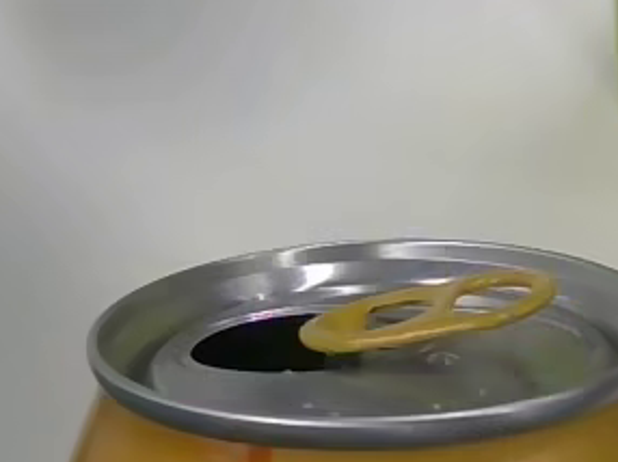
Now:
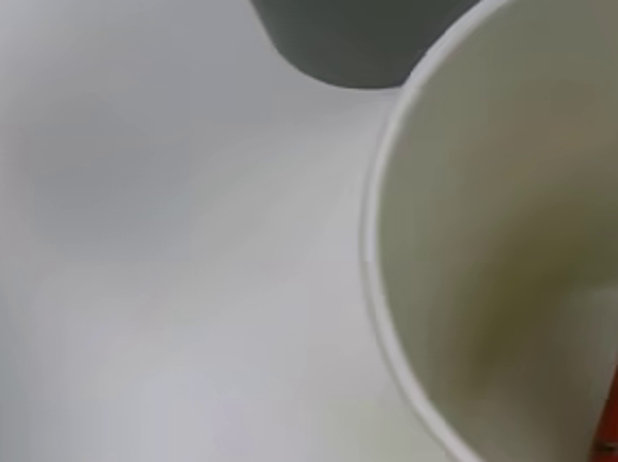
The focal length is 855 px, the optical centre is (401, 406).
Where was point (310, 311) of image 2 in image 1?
[424, 72]
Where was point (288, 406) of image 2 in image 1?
[435, 176]
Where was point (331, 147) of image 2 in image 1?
out of view
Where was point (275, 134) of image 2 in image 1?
out of view
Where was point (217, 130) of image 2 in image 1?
out of view
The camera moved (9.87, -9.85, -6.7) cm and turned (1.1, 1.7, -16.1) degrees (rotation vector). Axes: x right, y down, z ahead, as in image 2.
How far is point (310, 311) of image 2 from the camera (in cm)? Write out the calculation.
In image 1: (424, 72)
Lens distortion: small
With the camera's turn undone = (424, 72) rotated by (-1.1, -1.7, 16.1) degrees = (487, 107)
Disparity in y = 107 - 311 = -204 px
Pixels from centre = 107 - 406 = -299 px
Depth = (focal length * move down - pixels from centre * move ahead) / disparity = (855 * (-9.85) - (-299) * (-6.7)) / (-204) = (-8421.75 - 2003.3) / (-204) = -10425.05 / (-204) = 51.1 cm
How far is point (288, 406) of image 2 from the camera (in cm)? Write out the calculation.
In image 1: (435, 176)
Lens distortion: small
With the camera's turn undone = (435, 176) rotated by (-1.1, -1.7, 16.1) degrees = (470, 208)
Disparity in y = 208 - 406 = -198 px
Pixels from centre = 208 - 406 = -198 px
Depth = (focal length * move down - pixels from centre * move ahead) / disparity = (855 * (-9.85) - (-198) * (-6.7)) / (-198) = (-8421.75 - 1326.6) / (-198) = -9748.35 / (-198) = 49.2 cm
